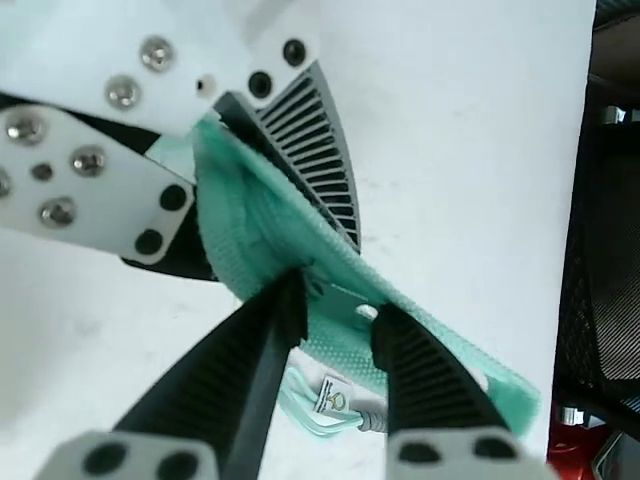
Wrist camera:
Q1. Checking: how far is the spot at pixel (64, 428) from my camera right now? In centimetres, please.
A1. About 26 cm.

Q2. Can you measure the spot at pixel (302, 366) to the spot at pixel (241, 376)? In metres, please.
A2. The distance is about 0.21 m.

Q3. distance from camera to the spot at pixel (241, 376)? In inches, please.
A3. Close to 4 in.

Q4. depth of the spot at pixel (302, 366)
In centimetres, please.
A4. 30 cm or so.

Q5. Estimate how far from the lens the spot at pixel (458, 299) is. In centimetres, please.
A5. Estimated at 33 cm.

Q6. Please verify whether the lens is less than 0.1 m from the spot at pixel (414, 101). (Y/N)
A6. N.

